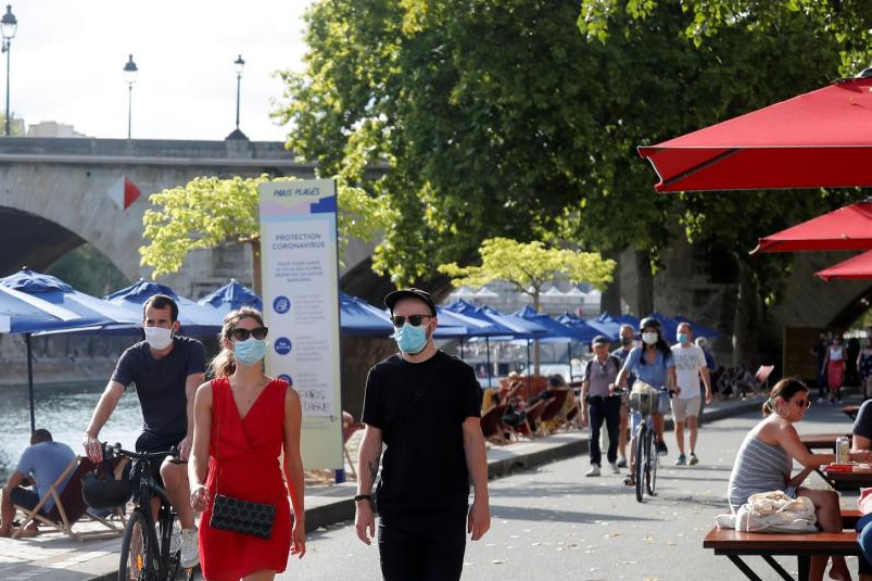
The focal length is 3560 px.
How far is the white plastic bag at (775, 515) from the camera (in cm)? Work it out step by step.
Edges: (733, 515), (816, 516)
Physical size ≈ 39.2 cm
Size in pixels = √((816 − 733)² + (516 − 515)²) = 83 px
Distance = focal length × physical size ÷ size in pixels = 3560 × 39.2 ÷ 83 = 1681.3 cm
